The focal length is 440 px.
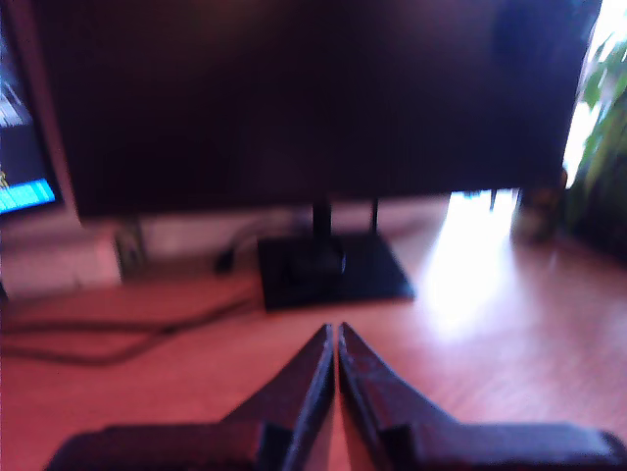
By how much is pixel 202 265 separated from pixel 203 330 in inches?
5.26

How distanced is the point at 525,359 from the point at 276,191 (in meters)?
0.30

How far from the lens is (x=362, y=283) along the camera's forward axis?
519 millimetres

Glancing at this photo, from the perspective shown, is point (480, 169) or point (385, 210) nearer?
point (480, 169)

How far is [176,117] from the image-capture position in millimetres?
435

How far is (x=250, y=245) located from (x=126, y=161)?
219 mm

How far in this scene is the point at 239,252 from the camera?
601mm

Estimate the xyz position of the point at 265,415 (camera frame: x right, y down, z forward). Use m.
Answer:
(-0.008, 0.033, 0.082)

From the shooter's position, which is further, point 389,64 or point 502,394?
point 389,64

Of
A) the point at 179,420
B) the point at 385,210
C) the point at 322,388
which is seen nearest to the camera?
the point at 322,388

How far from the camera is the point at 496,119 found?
1.615 feet

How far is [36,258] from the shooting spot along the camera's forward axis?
1.713 ft

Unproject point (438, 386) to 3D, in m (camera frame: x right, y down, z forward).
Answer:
(0.110, 0.131, 0.391)

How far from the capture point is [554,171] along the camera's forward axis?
0.54 m

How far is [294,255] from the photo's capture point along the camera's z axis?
55.1 centimetres

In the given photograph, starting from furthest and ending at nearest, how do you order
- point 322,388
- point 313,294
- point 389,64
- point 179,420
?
point 313,294
point 389,64
point 179,420
point 322,388

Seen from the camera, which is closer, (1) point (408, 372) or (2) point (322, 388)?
(2) point (322, 388)

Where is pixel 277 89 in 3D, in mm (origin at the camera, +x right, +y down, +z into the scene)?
(-34, -143, 438)

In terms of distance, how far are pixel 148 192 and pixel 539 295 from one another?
446 mm

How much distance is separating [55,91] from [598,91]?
0.66m

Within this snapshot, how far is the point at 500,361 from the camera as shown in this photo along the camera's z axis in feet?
1.37

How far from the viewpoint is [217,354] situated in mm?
424

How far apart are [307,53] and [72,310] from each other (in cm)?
36.6
